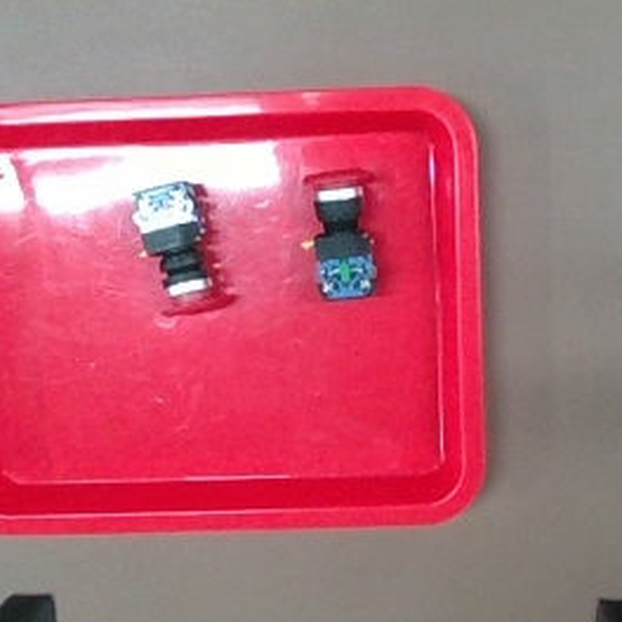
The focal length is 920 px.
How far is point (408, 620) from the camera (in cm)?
60.2
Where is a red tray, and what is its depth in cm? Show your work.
Location: (95, 418)
Endpoints: (196, 97), (213, 528)
Span in the image = √((213 − 196)² + (528 − 97)²) = 431 px
Real span ≈ 26.2 cm
Depth = focal length × real span ÷ span in the image = 920 × 26.2 ÷ 431 = 55.9 cm
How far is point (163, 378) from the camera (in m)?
0.583
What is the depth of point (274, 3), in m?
0.554
